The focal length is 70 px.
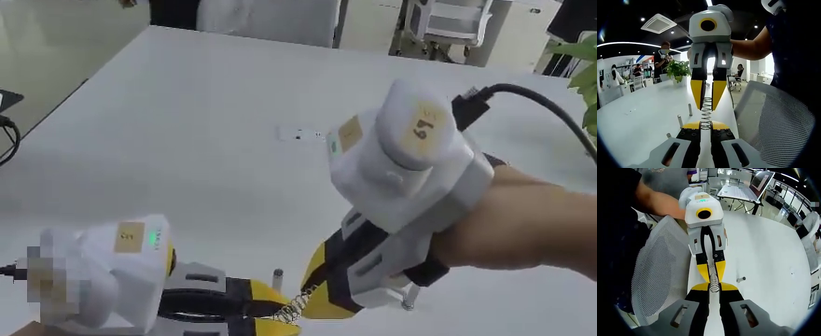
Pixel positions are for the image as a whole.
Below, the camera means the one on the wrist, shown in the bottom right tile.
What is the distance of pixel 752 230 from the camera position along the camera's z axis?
0.383 m

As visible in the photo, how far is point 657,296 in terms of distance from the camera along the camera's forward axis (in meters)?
0.152

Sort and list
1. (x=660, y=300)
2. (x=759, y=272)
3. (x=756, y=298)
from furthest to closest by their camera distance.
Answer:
(x=759, y=272) > (x=756, y=298) > (x=660, y=300)

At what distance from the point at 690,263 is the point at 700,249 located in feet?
0.517

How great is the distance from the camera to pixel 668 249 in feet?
0.730

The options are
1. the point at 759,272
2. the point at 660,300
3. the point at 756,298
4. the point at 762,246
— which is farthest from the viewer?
the point at 762,246

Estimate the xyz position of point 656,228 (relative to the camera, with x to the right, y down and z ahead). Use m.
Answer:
(-0.166, -0.064, 0.172)

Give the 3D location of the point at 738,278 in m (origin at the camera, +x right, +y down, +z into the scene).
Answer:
(0.100, 0.107, 0.252)

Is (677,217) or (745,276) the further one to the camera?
(745,276)

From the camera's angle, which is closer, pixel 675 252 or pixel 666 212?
pixel 666 212

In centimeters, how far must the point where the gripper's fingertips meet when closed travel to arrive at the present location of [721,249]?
7.3

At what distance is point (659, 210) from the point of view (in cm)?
17.6

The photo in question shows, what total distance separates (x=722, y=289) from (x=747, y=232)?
0.377 m

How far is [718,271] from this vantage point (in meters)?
0.146

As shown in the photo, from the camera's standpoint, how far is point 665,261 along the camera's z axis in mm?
212

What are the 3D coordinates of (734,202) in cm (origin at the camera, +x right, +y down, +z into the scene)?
(75.6, -165.3, 206.9)

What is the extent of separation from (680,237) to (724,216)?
318 mm

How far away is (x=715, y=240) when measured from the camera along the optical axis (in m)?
0.155

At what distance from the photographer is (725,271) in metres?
0.269

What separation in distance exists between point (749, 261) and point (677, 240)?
12.22 inches

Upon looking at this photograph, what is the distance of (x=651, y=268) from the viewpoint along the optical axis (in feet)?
0.524

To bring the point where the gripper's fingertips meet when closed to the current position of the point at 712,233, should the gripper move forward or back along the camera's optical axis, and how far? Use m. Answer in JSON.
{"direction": "forward", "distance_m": 0.030}

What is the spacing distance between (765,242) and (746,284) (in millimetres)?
262

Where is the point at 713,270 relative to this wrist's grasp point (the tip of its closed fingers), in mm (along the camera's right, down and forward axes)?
(0, 16, 144)

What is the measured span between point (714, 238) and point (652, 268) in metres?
0.201

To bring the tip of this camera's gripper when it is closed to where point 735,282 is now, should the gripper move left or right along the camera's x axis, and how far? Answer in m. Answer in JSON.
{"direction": "right", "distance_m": 0.083}

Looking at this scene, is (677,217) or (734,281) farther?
(734,281)
